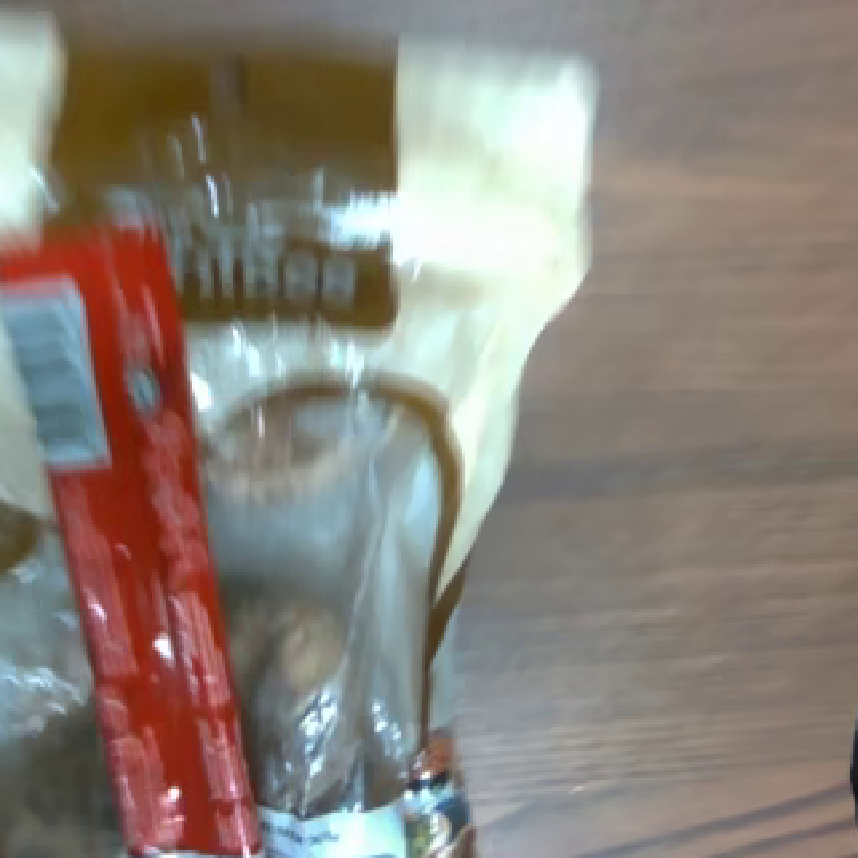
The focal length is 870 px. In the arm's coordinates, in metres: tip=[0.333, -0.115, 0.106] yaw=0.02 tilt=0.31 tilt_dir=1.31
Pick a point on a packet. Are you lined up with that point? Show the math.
Packet: at (346, 180)
Spot straight below the gripper: (341, 508)
Error right in the picture ≈ 0.001 m
Error up in the picture ≈ 0.067 m
Picture right, in the arm's axes = (cos(yaw), sin(yaw)) = (cos(0.02), sin(0.02)) = (1.000, 0.020)
Picture up, in the arm's axes = (-sin(yaw), cos(yaw)) = (-0.020, 1.000)
Move = error right × picture right + error up × picture up = 0.001 × (1.000, 0.020) + 0.067 × (-0.020, 1.000) = (0.000, 0.067) m
Target = tip + move = (0.333, -0.115) + (0.000, 0.067) = (0.333, -0.048) m
Distance to move = √(0.000² + 0.067²) = 0.067 m
Lined up (within 0.02 m)? 0.067 ≥ 0.02, so no
